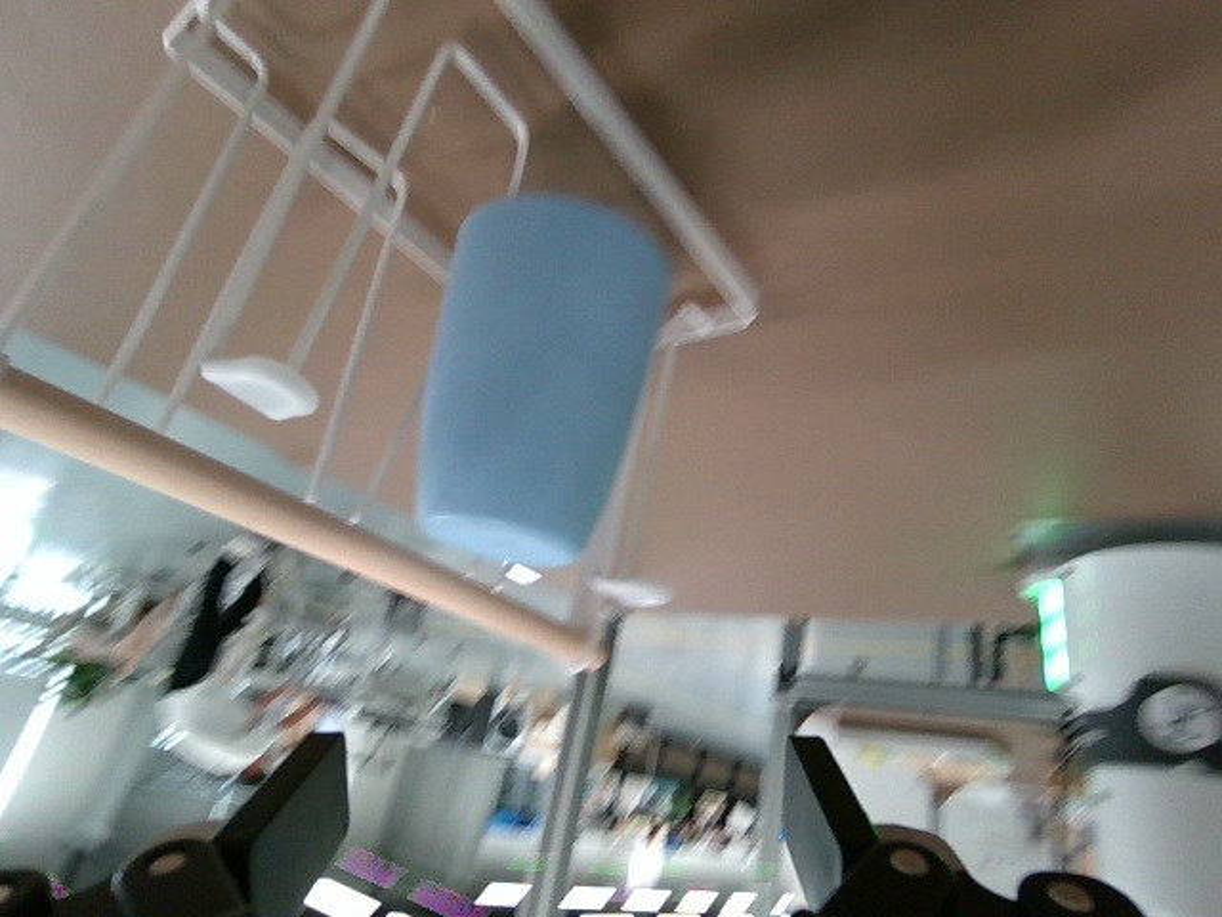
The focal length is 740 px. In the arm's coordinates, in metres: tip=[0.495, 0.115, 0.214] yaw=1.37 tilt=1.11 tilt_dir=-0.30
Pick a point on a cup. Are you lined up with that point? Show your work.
Cup: pixel (539, 373)
Where the gripper would land if lowered vertically: (709, 64)
Error right in the image ≈ -0.032 m
Error up in the image ≈ -0.017 m
Image right, in the arm's axes = (cos(yaw), sin(yaw)) = (cos(1.37), sin(1.37)) = (0.199, 0.980)
Image up, in the arm's axes = (-sin(yaw), cos(yaw)) = (-0.980, 0.199)
Move = error right × image right + error up × image up = -0.032 × (0.199, 0.980) + (-0.017) × (-0.980, 0.199) = (0.010, -0.035) m
Target = tip + move = (0.495, 0.115) + (0.010, -0.035) = (0.505, 0.080) m
Length of the move = √(0.010² + (-0.035)²) = 0.036 m
Lined up (within 0.02 m)? 0.036 ≥ 0.02, so no
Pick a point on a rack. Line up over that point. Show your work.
Rack: pixel (655, 182)
Where the gripper would land if lowered vertically: (709, 64)
Error right in the image ≈ -0.015 m
Error up in the image ≈ -0.053 m
Image right, in the arm's axes = (cos(yaw), sin(yaw)) = (cos(1.37), sin(1.37)) = (0.199, 0.980)
Image up, in the arm's axes = (-sin(yaw), cos(yaw)) = (-0.980, 0.199)
Move = error right × image right + error up × image up = -0.015 × (0.199, 0.980) + (-0.053) × (-0.980, 0.199) = (0.049, -0.025) m
Target = tip + move = (0.495, 0.115) + (0.049, -0.025) = (0.544, 0.090) m
Length of the move = √(0.049² + (-0.025)²) = 0.055 m
Already lined up (within 0.02 m)? 0.055 ≥ 0.02, so no
